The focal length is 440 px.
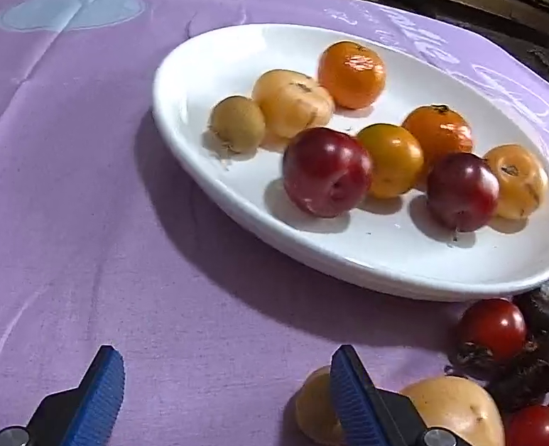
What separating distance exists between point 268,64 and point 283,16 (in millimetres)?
203

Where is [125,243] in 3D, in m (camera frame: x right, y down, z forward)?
(-0.064, 0.009, 0.180)

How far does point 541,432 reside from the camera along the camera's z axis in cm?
12.6

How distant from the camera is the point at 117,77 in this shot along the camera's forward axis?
0.942 feet

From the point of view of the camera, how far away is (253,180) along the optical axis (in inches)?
8.39

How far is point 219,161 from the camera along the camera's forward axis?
8.45 inches

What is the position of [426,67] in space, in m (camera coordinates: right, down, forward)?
(0.126, -0.127, 0.327)

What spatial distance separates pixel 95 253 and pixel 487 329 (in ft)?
0.544

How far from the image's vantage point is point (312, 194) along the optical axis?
7.13 inches

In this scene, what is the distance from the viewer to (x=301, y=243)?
149mm

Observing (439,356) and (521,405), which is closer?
(521,405)

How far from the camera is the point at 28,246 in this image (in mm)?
166

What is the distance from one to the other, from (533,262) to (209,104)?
19.5 centimetres

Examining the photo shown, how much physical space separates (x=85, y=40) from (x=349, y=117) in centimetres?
23.2

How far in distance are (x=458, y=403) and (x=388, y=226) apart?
10.8 cm

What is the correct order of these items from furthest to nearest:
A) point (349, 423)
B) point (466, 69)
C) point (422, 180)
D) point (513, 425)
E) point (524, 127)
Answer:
1. point (466, 69)
2. point (524, 127)
3. point (422, 180)
4. point (513, 425)
5. point (349, 423)

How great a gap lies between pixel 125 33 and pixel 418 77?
0.841ft

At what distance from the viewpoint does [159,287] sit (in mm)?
168

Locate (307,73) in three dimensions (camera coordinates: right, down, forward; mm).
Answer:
(26, -110, 310)

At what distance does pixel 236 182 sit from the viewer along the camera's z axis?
0.208m

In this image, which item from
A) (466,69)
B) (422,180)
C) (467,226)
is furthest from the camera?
(466,69)

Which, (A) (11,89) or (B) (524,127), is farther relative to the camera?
(B) (524,127)

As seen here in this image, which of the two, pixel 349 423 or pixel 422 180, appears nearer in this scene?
pixel 349 423
